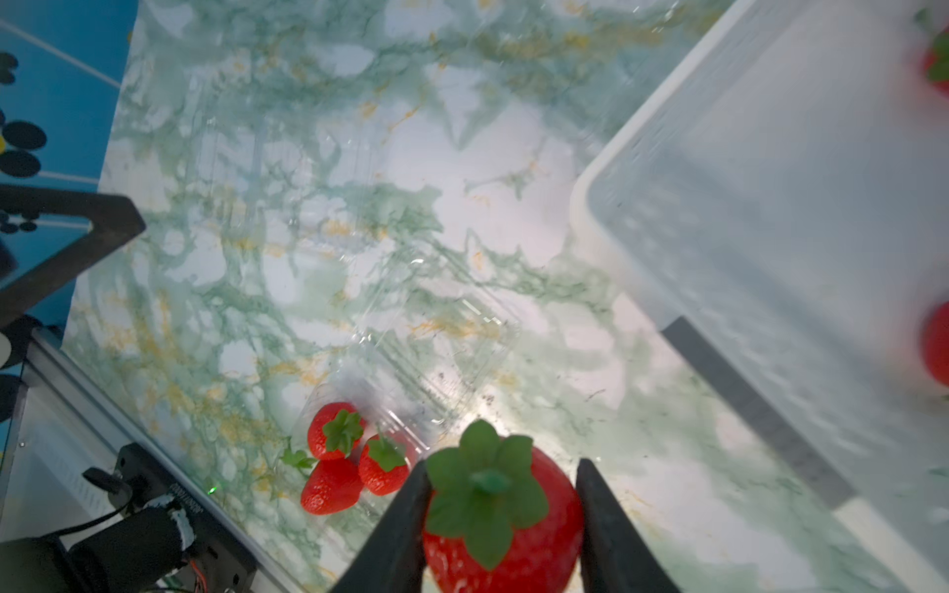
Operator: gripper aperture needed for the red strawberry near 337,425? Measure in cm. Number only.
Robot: 3.6
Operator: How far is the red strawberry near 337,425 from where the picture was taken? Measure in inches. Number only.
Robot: 9.7
